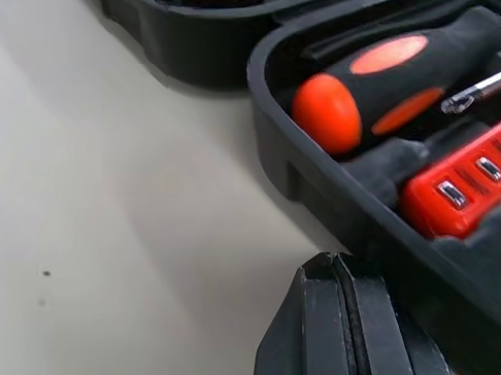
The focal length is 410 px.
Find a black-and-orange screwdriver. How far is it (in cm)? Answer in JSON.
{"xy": [380, 86], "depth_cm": 10.8}
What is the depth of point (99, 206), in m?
0.108
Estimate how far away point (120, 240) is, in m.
0.103
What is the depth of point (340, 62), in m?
0.113
